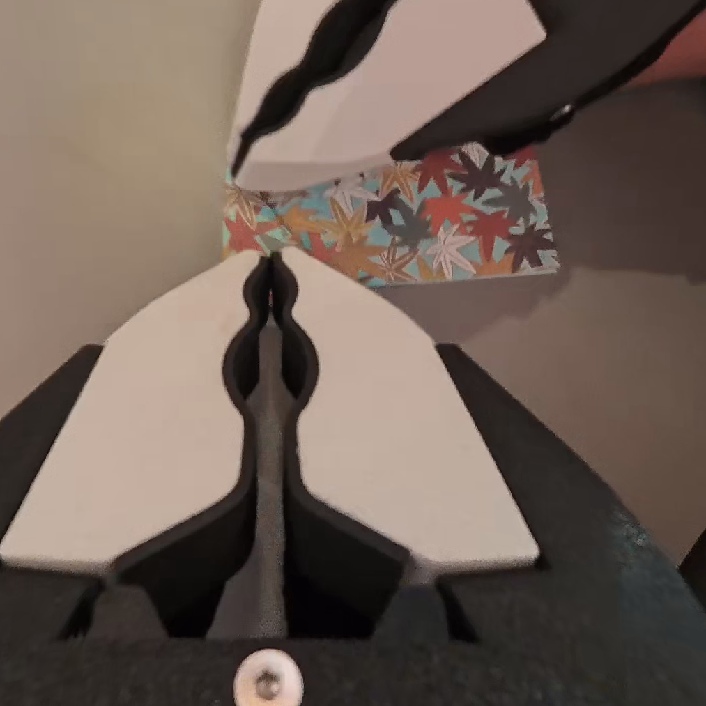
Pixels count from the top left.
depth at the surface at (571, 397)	19.4 centimeters.
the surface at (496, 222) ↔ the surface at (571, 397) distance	6.1 centimeters.
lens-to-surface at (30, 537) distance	6.3 centimeters.
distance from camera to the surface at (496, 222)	19.2 centimeters.
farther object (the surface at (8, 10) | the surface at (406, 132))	The surface at (8, 10).
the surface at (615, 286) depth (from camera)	20.0 centimeters.
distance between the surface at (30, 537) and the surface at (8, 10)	17.6 centimeters.
